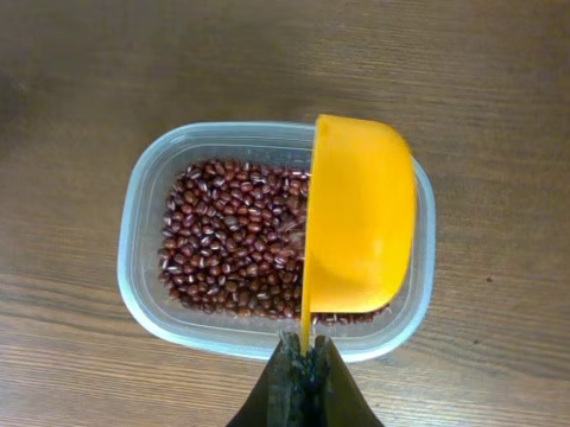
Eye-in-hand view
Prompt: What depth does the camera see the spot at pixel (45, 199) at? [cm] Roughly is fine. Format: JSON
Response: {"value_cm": 29}

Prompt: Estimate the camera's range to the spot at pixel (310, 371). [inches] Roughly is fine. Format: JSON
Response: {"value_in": 3}

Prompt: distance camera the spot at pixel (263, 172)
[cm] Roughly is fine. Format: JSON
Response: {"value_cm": 23}

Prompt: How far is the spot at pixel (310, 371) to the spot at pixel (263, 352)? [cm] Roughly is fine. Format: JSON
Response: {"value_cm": 12}

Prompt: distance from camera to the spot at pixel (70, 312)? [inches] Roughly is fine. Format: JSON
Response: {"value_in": 11}

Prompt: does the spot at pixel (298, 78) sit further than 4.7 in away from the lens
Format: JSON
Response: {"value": true}

